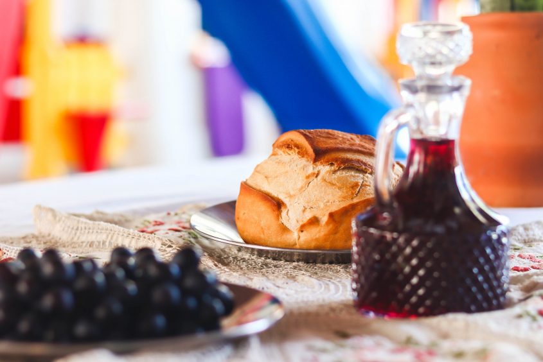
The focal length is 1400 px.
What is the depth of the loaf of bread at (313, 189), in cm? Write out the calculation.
Opposite edges: (236, 198), (374, 197)
Actual size ≈ 10.3 cm
Size in pixels = √((374 - 236)² + (198 - 197)²) = 138 px
Depth = focal length × actual size / size in pixels = 1400 × 10.3 / 138 = 104.5 cm
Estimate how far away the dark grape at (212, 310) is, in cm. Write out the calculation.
Opposite edges: (208, 295), (208, 330)
Actual size ≈ 2.0 cm
Size in pixels = 330 - 295 = 35 px
Depth = focal length × actual size / size in pixels = 1400 × 2.0 / 35 = 80.0 cm
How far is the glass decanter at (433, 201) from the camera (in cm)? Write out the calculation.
Opposite edges: (430, 22), (430, 314)
Actual size ≈ 17.9 cm
Size in pixels = 314 - 22 = 292 px
Depth = focal length × actual size / size in pixels = 1400 × 17.9 / 292 = 85.8 cm
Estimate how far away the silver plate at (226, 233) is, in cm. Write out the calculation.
Opposite edges: (212, 206), (346, 263)
Actual size ≈ 10.9 cm
Size in pixels = √((346 - 212)² + (263 - 206)²) = 146 px
Depth = focal length × actual size / size in pixels = 1400 × 10.9 / 146 = 104.5 cm
